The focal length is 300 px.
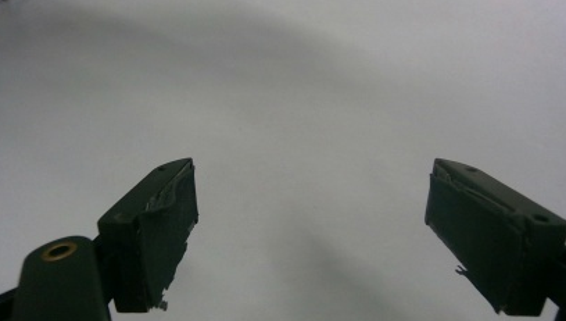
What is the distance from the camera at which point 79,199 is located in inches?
5.61

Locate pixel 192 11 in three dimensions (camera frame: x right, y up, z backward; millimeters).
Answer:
(-72, 117, -237)

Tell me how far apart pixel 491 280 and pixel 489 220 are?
15 millimetres

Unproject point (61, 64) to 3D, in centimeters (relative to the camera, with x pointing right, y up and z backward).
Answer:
(-14.2, 6.1, -19.2)

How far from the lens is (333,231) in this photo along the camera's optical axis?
0.143 metres

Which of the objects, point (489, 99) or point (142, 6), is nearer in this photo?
point (489, 99)

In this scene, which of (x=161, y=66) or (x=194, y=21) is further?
(x=194, y=21)

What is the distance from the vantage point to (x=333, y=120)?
0.599 ft

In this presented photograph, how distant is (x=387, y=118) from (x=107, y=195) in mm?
162

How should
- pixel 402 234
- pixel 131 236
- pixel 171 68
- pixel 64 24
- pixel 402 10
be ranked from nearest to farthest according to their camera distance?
1. pixel 131 236
2. pixel 402 234
3. pixel 171 68
4. pixel 64 24
5. pixel 402 10

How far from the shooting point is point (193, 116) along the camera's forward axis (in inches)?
6.91

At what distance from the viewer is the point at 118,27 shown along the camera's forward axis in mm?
218

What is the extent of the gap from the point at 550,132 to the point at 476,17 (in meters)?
0.134

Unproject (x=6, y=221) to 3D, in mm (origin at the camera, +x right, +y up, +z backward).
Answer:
(-124, -27, -134)

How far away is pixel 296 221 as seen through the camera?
0.475ft

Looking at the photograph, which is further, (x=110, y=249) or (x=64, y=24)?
(x=64, y=24)

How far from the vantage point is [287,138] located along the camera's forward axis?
17.2 cm

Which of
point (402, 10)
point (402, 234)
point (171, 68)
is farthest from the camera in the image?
point (402, 10)

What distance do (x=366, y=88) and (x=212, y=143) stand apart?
0.357ft

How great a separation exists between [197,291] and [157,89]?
4.81 inches

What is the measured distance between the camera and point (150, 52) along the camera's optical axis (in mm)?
204

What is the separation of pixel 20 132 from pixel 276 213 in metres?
0.144

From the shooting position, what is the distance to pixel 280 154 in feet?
0.544
